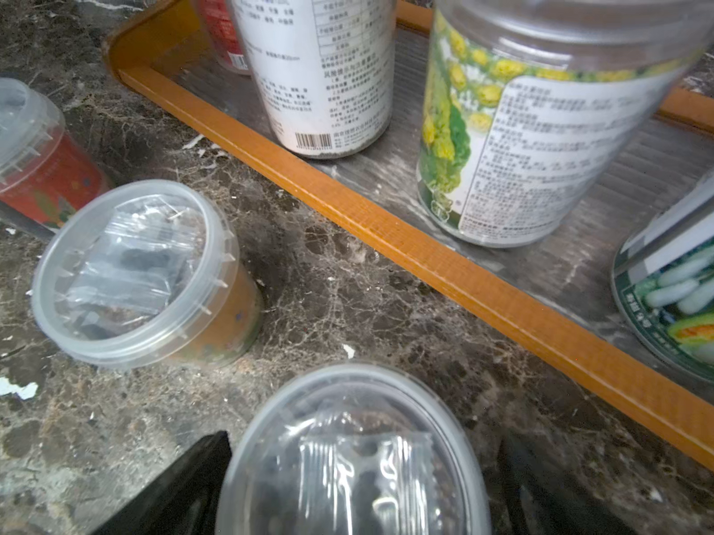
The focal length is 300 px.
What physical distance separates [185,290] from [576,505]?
0.118 meters

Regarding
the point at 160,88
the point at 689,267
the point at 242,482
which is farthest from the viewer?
the point at 160,88

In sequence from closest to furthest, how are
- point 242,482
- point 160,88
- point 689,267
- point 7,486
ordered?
point 242,482
point 689,267
point 7,486
point 160,88

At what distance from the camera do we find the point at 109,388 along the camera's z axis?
0.156 metres

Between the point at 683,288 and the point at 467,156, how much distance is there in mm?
88

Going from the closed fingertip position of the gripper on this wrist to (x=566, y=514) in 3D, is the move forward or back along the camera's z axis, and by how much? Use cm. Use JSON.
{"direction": "back", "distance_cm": 3.1}

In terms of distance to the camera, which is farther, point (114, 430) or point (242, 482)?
point (114, 430)

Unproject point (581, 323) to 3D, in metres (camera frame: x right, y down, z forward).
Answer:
(0.111, 0.026, 0.147)

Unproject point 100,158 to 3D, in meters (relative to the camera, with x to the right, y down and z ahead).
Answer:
(-0.197, -0.078, 0.234)

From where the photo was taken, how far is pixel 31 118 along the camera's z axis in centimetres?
15.4

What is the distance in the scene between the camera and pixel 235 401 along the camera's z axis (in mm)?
148

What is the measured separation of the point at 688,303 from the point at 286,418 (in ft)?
0.467

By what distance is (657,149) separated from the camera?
0.187 meters

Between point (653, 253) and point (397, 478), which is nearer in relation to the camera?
point (397, 478)

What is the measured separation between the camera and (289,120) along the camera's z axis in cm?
17.1

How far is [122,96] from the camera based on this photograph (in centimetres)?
26.4

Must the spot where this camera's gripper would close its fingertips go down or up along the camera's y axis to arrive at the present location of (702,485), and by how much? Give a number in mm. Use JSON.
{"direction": "down", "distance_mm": 29}

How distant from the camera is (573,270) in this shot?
6.28 inches

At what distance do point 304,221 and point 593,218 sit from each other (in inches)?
6.70

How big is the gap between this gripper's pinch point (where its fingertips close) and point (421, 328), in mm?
72

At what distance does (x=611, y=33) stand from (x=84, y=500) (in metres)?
0.245

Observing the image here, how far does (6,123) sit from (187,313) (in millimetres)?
153

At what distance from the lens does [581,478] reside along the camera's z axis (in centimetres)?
12.2

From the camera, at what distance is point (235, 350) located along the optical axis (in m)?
0.146

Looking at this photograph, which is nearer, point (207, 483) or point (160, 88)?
point (207, 483)

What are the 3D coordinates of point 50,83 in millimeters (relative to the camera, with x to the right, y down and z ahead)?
(-282, -158, 282)

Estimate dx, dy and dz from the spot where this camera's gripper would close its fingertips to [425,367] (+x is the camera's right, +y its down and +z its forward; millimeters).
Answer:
(32, -7, 52)
